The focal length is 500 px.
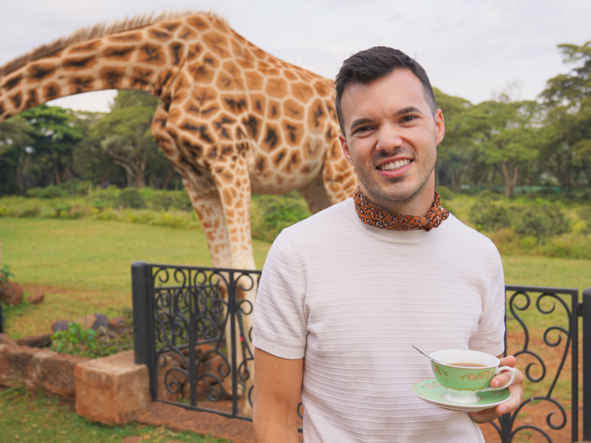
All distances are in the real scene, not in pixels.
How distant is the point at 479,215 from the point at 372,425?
12.2 metres

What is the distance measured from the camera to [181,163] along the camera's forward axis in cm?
387

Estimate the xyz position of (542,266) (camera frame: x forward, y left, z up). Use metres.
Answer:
(8.95, -4.43, -0.81)

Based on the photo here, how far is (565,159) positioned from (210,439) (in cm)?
2915

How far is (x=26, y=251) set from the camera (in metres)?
11.5

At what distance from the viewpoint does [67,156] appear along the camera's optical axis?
28312mm

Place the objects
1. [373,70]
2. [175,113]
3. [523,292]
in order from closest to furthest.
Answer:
[373,70] → [523,292] → [175,113]

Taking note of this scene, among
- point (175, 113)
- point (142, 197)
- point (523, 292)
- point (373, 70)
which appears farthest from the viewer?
point (142, 197)

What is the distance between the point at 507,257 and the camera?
1015cm

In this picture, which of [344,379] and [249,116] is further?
[249,116]

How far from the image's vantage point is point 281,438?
1204mm

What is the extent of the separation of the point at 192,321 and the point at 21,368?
5.68 feet

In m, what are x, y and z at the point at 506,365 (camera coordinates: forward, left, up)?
(1.18, -0.50, -0.34)

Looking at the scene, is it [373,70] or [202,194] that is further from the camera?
[202,194]

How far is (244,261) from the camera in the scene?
144 inches

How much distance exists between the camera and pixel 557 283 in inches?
300

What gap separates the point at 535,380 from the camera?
257cm

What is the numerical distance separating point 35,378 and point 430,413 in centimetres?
388

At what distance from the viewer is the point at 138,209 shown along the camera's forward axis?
59.8 feet

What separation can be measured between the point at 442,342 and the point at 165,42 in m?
3.28

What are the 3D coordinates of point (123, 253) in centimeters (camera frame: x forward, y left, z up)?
(1162, 401, -75)

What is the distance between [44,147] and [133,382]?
85.3ft

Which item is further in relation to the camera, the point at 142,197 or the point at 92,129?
the point at 92,129
